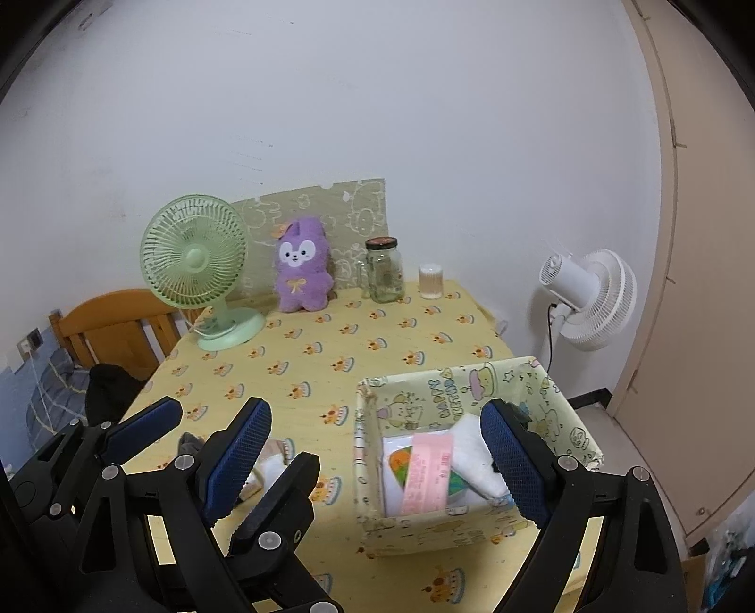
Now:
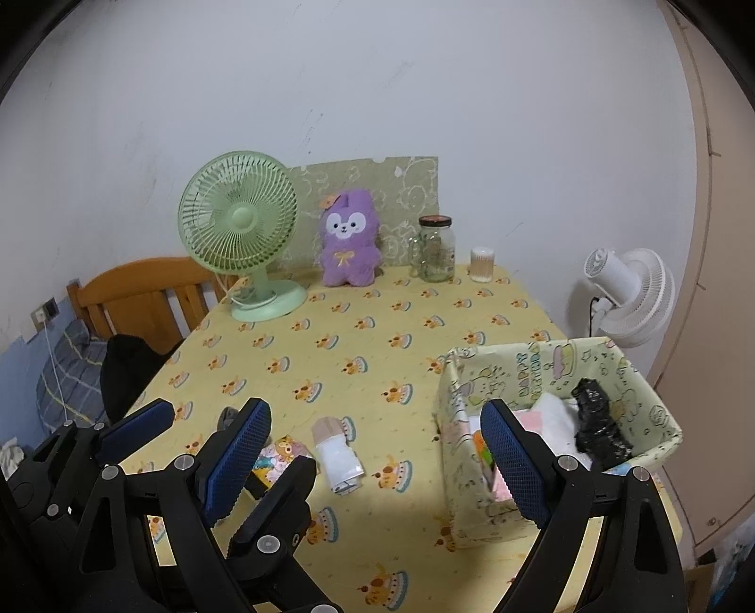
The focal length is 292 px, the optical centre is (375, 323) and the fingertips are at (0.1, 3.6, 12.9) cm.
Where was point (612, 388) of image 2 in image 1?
[536, 407]
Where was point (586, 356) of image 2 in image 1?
[509, 377]
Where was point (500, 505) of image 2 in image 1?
[374, 522]
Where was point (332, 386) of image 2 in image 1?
[279, 410]
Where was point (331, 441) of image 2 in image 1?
[270, 460]
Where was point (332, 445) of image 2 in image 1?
[271, 464]
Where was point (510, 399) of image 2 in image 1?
[431, 421]
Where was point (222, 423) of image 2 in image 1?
[180, 446]
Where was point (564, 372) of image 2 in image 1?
[485, 393]
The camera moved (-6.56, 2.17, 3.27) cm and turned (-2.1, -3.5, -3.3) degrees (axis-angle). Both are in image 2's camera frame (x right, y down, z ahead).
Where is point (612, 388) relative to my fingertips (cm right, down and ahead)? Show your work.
Same point in image 1: (536, 407)
Lens distortion: too large to triangulate
Depth by eye: about 22.2 cm
Right of the camera: about 24.6 cm
Down from the camera: about 6.7 cm
From the fingertips = (right, down, depth) - fingertips = (24.6, 6.7, 22.2) - (0.1, 3.6, 12.9) = (24.5, 3.1, 9.3) cm
Would the fingertips close on that exact spot? no
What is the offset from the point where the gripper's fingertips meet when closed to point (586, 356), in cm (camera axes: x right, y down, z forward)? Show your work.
Same point in image 1: (509, 377)
Lens distortion: too large to triangulate
Depth by eye: about 24.9 cm
Right of the camera: about 22.5 cm
Down from the camera: about 3.5 cm
From the fingertips = (right, down, depth) - fingertips = (22.5, 3.5, 24.9) - (0.1, 3.6, 12.9) = (22.4, -0.1, 12.0) cm
Would the fingertips close on that exact spot? no
